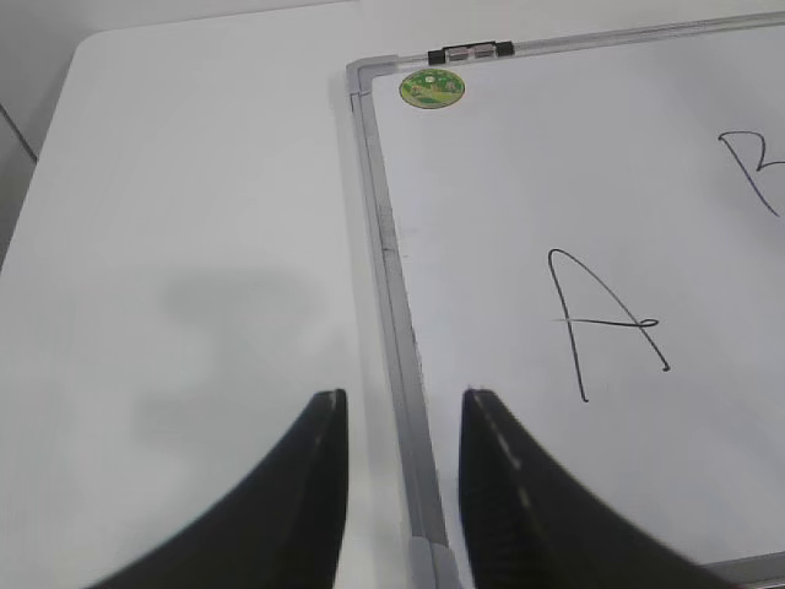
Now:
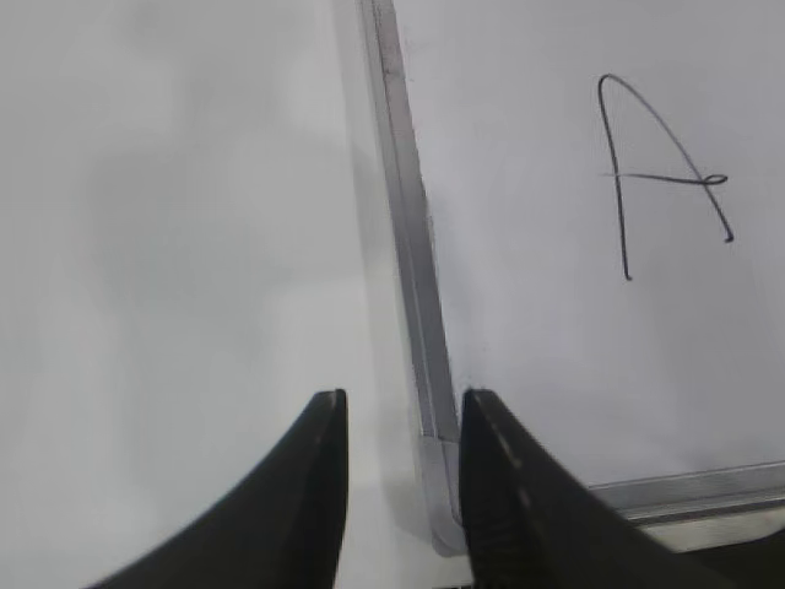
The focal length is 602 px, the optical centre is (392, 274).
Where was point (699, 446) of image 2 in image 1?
[667, 545]
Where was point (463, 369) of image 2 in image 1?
[448, 477]
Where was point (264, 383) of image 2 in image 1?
hidden
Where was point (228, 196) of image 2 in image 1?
[255, 340]
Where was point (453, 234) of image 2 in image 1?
[437, 366]
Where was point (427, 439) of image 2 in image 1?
[416, 541]
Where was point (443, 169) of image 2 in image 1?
[428, 318]
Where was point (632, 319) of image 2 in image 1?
[593, 433]
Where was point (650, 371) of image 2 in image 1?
[614, 477]
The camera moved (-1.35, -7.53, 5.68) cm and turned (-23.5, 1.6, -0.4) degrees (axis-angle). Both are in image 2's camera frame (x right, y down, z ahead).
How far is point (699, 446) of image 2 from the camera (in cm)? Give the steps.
Same point in image 1: (667, 545)
Lens distortion: small
Without the rotation = (667, 545) rotated by (23.5, -1.6, 0.4) degrees = (623, 282)
Parallax in y = 282 - 446 = -164 px
Pixels from centre = 282 - 274 = 8 px
Depth = (focal length * move down - pixels from centre * move ahead) / parallax = (602 * (-7.53) - 8 * 5.68) / (-164) = (-4533.06 - 45.44) / (-164) = -4578.5 / (-164) = 27.9 cm
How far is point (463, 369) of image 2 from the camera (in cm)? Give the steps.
Same point in image 1: (448, 477)
Lens distortion: small
Without the rotation = (448, 477) rotated by (23.5, -1.6, 0.4) degrees = (428, 223)
Parallax in y = 223 - 369 = -146 px
Pixels from centre = 223 - 274 = -51 px
Depth = (focal length * move down - pixels from centre * move ahead) / parallax = (602 * (-7.53) - (-51) * 5.68) / (-146) = (-4533.06 - (-289.68)) / (-146) = -4243.38 / (-146) = 29.1 cm
